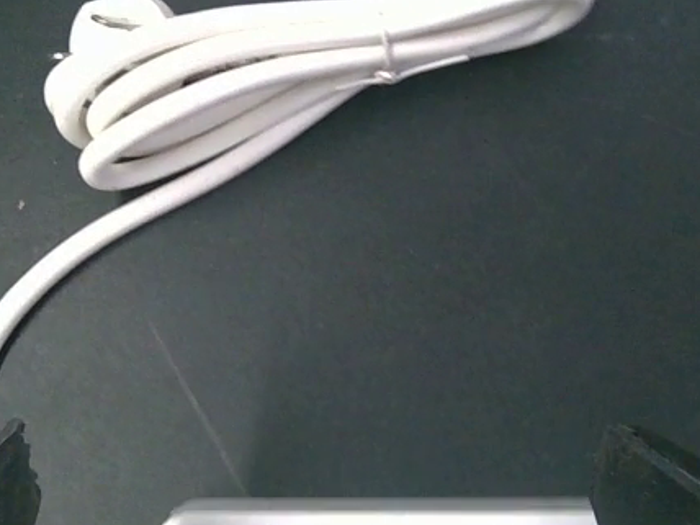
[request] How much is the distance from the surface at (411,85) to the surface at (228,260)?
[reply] Just about 8.4 cm.
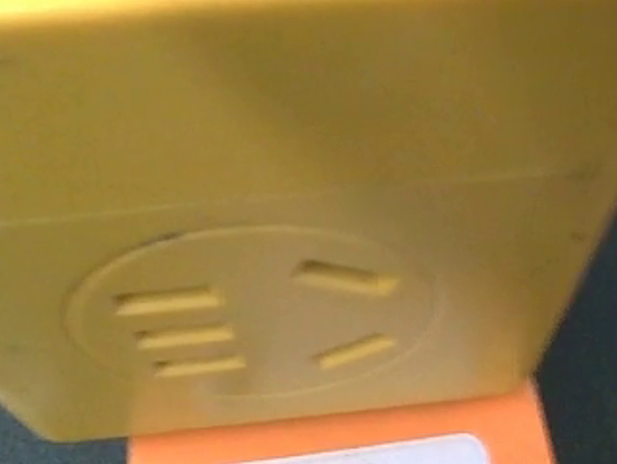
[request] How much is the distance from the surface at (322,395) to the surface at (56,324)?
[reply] Just about 3.0 cm.
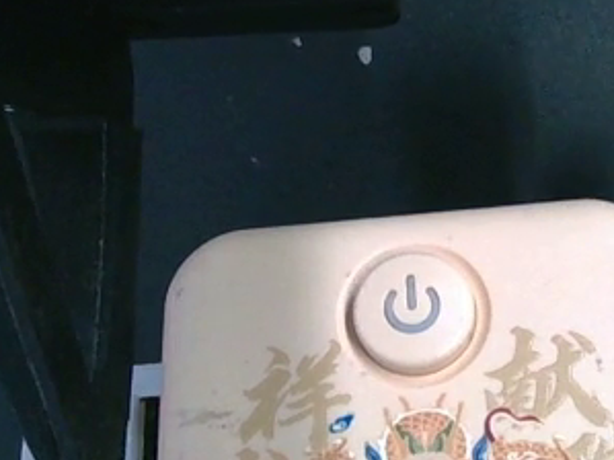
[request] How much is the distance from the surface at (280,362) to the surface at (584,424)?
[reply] Just about 3.2 cm.
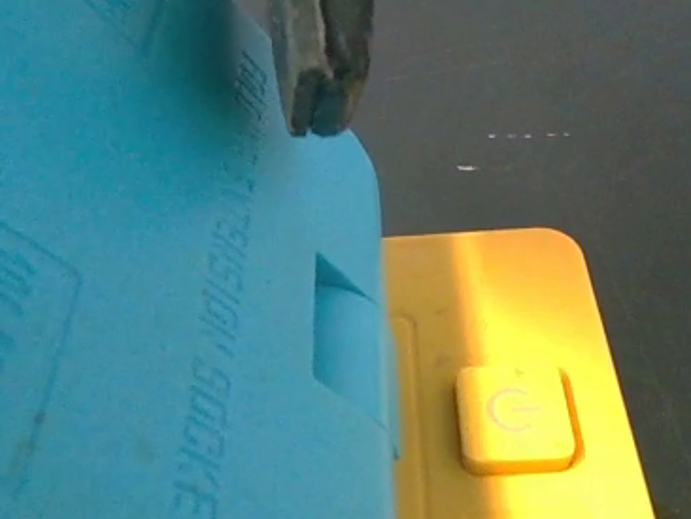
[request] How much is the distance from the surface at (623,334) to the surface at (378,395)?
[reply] Just about 15.1 cm.
